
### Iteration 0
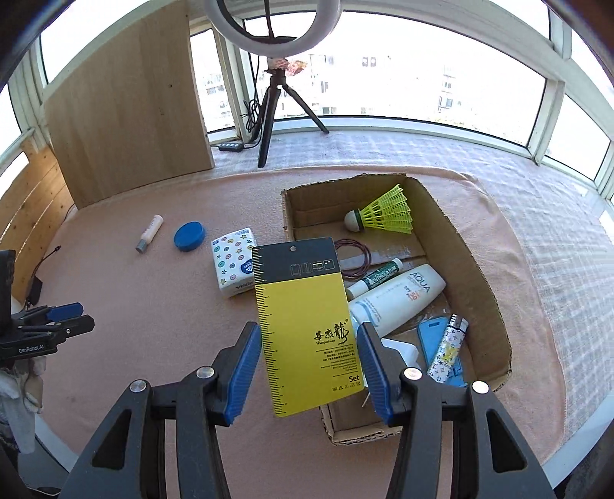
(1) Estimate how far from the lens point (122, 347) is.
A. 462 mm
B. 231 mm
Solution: B

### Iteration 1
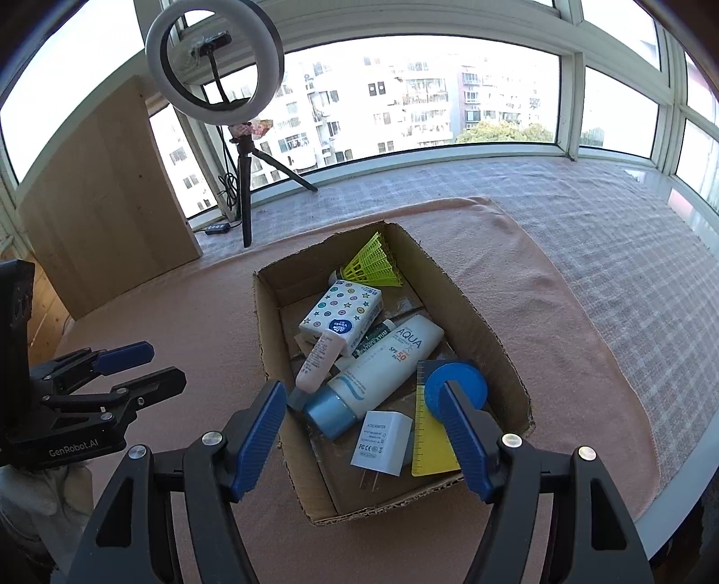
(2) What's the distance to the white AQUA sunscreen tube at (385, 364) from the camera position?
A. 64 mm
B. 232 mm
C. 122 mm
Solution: B
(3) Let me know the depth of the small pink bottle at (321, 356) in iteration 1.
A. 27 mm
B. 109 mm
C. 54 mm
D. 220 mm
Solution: D
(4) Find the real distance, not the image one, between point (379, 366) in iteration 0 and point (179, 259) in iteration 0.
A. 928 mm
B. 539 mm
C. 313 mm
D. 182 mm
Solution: C
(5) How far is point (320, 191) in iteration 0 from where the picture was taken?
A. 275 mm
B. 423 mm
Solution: A
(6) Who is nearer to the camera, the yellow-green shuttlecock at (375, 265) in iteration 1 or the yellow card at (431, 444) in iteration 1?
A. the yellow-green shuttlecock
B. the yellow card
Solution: B
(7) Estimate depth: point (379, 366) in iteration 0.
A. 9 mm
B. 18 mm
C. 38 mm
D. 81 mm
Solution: D
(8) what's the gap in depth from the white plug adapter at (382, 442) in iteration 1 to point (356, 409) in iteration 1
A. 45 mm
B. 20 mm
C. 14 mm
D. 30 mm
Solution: D
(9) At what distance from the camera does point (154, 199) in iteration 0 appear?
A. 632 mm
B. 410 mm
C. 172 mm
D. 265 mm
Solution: B
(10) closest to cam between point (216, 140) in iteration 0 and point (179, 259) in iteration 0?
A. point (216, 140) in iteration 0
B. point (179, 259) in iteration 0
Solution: B
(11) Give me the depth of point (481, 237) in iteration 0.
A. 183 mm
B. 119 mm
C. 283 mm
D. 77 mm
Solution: C
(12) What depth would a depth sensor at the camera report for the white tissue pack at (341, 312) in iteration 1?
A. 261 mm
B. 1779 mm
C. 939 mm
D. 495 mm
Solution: A
